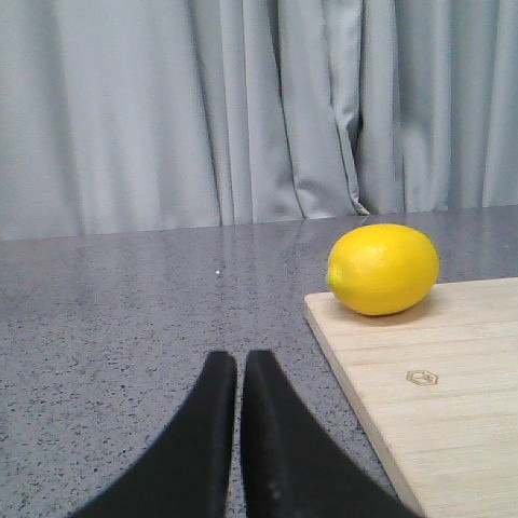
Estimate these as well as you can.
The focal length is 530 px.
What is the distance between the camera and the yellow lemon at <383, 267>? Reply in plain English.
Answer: Depth: 13.9 inches.
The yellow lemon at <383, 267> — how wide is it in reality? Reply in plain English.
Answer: It's about 3.1 inches across.
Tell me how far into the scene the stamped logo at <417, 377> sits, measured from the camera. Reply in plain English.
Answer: Roughly 11.9 inches from the viewpoint.
